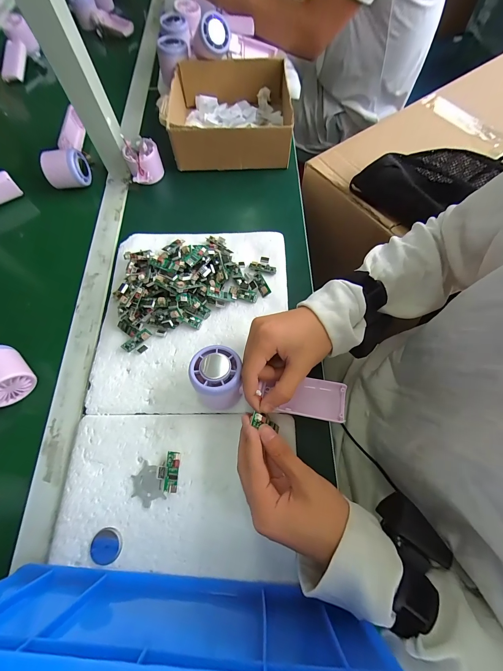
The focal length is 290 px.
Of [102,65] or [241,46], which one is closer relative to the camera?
[241,46]

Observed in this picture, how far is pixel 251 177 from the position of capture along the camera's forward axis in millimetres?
510

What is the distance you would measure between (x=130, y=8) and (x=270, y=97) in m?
0.650

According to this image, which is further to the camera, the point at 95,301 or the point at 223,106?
the point at 223,106

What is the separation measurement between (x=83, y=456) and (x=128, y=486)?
6.3 centimetres

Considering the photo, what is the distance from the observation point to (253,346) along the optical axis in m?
0.283

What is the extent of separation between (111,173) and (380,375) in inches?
21.78

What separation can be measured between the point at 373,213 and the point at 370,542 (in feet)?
1.455

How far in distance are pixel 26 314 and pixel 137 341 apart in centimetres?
60.9

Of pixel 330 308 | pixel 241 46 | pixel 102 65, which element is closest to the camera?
pixel 330 308

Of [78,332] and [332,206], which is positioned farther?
[332,206]

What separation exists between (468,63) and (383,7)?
159.6 centimetres

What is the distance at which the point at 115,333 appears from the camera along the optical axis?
0.377m

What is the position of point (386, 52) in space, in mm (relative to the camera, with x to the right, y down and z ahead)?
(313, -658, 664)

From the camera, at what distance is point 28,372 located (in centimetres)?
34.6

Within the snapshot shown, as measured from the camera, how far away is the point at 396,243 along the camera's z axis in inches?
13.62

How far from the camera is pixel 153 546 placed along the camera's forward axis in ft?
0.932

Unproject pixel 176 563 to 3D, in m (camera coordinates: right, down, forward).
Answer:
(-0.073, 0.222, 0.279)

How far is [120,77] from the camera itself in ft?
2.502

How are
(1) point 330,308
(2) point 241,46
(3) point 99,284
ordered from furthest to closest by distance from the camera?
(2) point 241,46, (3) point 99,284, (1) point 330,308

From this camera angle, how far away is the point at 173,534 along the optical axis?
288 mm

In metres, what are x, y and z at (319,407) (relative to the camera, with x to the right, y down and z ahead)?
(0.071, 0.075, 0.297)

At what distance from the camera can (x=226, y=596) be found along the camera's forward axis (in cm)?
25.8
